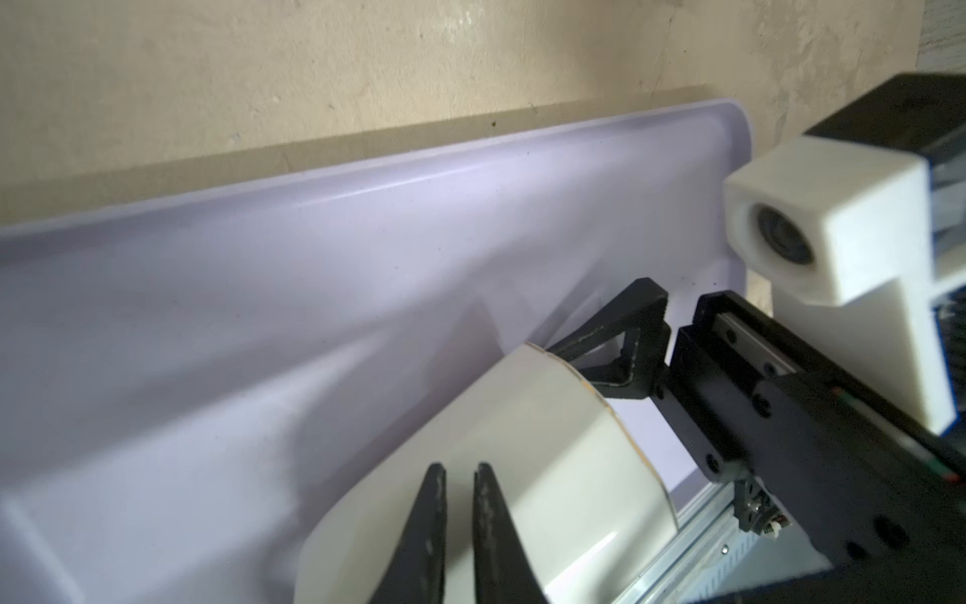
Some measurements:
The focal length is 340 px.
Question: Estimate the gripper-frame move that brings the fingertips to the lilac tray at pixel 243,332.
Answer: Left: 76 millimeters, then up: 25 millimeters, then forward: 35 millimeters

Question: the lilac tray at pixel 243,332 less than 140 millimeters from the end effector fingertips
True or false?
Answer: True

